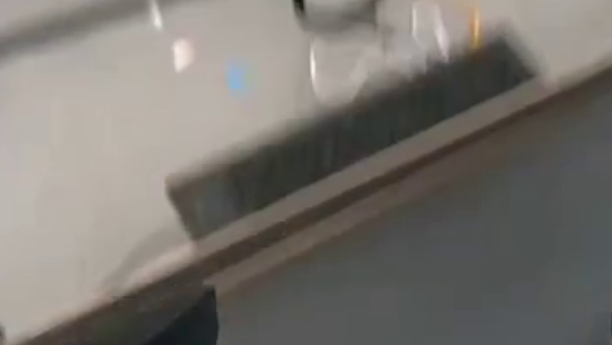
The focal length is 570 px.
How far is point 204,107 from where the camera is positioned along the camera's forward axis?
1470 mm

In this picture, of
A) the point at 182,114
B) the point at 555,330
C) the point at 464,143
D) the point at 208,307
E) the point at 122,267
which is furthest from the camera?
the point at 182,114

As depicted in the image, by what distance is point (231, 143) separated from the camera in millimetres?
1417

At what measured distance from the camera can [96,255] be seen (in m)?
1.276

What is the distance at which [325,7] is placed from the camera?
1599 mm

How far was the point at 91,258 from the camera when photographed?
1.272 m

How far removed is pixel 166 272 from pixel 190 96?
112.0 cm

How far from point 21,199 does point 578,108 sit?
122.7 cm

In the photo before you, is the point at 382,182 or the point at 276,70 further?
the point at 276,70

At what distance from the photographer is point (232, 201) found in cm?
74.0

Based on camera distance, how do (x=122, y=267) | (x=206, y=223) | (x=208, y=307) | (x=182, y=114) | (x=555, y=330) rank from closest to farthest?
(x=208, y=307), (x=555, y=330), (x=206, y=223), (x=122, y=267), (x=182, y=114)

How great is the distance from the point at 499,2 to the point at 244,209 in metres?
1.223

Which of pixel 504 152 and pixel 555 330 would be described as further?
pixel 504 152

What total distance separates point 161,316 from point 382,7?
5.316 feet

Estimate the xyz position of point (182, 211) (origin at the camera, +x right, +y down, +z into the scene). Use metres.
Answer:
(-0.153, 0.051, 0.735)

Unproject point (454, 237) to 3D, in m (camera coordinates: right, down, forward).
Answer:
(0.120, 0.053, 0.443)

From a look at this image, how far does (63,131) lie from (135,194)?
253mm

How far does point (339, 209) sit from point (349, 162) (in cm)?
32.6

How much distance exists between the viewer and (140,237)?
129.4 centimetres

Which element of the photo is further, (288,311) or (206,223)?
(206,223)

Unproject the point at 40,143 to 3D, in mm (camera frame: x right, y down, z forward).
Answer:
(-618, -64, 1420)

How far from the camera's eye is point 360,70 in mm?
1517

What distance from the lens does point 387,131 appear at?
0.791m
